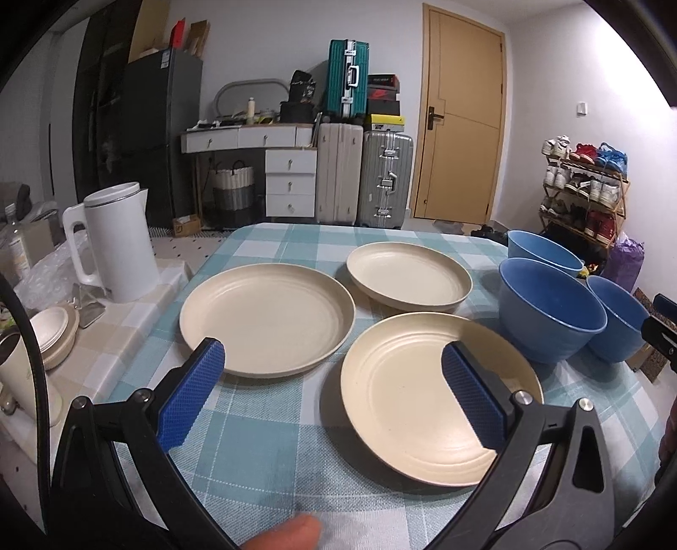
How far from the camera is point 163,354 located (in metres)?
0.250

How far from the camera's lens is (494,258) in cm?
58.2

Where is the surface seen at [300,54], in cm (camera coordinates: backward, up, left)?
(-189.0, 202.5, 30.0)

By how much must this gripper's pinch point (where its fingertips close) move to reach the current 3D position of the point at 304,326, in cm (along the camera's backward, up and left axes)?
(-19.6, -4.7, 3.5)

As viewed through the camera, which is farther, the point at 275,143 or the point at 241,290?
the point at 275,143

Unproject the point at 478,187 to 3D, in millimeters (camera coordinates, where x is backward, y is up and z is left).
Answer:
(-2559, 886, -1709)

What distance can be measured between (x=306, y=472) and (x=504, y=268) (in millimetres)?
353

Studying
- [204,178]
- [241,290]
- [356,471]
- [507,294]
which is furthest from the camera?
[204,178]

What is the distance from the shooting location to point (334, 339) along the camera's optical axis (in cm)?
29.8

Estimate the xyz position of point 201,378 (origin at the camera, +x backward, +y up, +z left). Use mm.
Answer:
(-82, -44, 50)

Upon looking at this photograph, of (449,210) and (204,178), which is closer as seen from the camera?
(204,178)

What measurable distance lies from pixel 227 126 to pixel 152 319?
1.850 m

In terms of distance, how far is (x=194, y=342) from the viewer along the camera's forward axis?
0.839ft

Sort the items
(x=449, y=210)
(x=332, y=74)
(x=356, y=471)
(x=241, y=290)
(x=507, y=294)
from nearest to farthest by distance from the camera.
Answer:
1. (x=356, y=471)
2. (x=507, y=294)
3. (x=241, y=290)
4. (x=332, y=74)
5. (x=449, y=210)

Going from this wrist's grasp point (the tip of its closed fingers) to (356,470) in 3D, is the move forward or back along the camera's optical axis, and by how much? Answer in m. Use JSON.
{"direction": "forward", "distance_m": 0.030}

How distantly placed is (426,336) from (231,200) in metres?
2.061

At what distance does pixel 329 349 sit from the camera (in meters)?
0.283

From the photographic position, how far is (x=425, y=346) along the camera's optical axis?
0.954ft

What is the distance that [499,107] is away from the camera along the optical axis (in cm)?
207.3

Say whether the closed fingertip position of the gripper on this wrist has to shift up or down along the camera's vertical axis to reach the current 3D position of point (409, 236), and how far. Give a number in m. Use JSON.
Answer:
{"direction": "up", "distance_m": 0.107}

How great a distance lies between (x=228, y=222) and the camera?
6.889 ft

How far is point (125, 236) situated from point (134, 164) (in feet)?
7.507

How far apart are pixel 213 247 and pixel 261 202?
2.135 ft

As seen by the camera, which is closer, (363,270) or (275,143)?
(363,270)

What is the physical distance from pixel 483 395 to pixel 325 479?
0.164 m

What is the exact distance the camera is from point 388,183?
1996mm

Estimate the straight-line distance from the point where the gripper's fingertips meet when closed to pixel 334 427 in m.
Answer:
0.134
